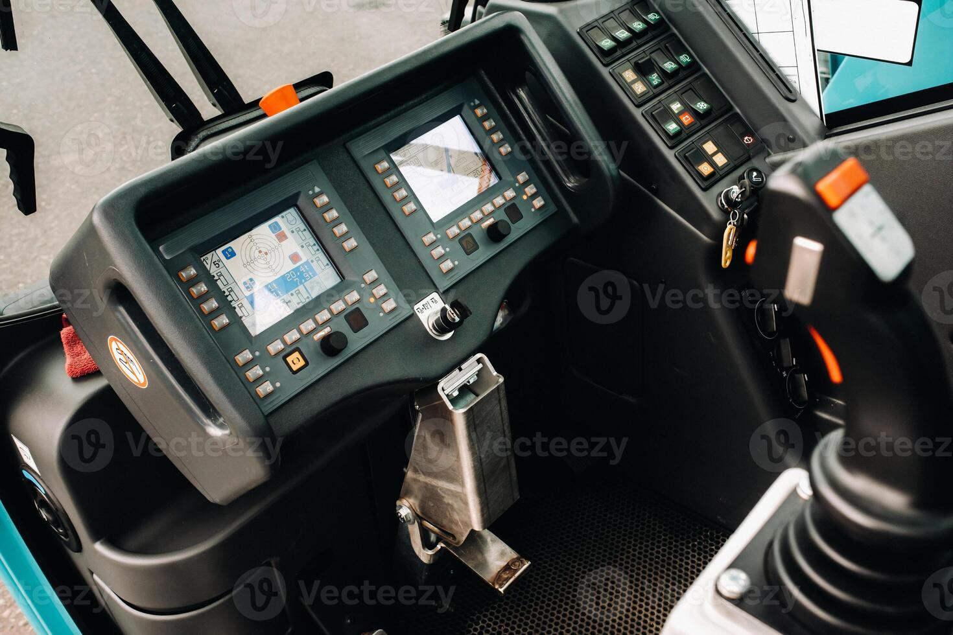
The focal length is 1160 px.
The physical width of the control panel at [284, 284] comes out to 18.3 centimetres.
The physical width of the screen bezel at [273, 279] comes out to 10.8 centimetres.
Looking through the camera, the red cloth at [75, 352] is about 108.7 centimetres away.
